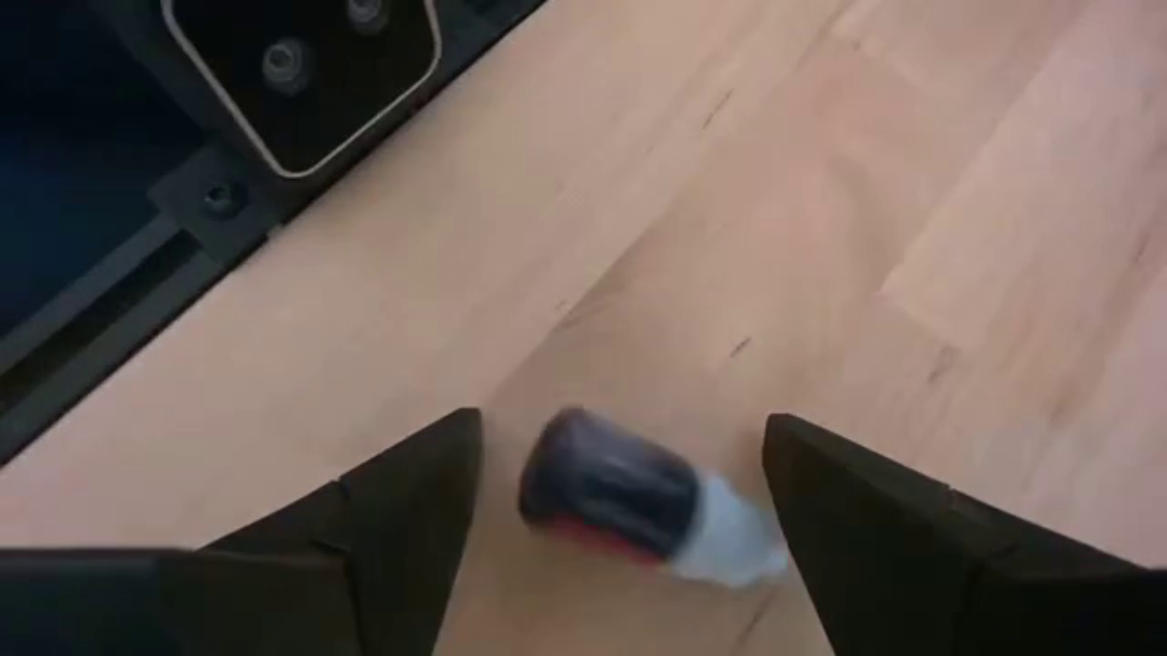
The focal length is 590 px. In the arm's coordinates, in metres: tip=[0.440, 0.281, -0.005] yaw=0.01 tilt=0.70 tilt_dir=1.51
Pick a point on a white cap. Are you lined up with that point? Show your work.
White cap: at (730, 538)
Going straight down, the gripper lands at: (637, 431)
Gap right in the picture ≈ 0.015 m
Gap up in the picture ≈ -0.019 m
Picture right, in the arm's axes = (cos(yaw), sin(yaw)) = (cos(0.01), sin(0.01)) = (1.000, 0.010)
Picture up, in the arm's axes = (-sin(yaw), cos(yaw)) = (-0.010, 1.000)
Move = gap right × picture right + gap up × picture up = 0.015 × (1.000, 0.010) + (-0.019) × (-0.010, 1.000) = (0.015, -0.019) m
Target = tip + move = (0.440, 0.281) + (0.015, -0.019) = (0.455, 0.262) m
Distance to move = √(0.015² + (-0.019)²) = 0.024 m
Lined up (within 0.02 m)? 0.024 ≥ 0.02, so no
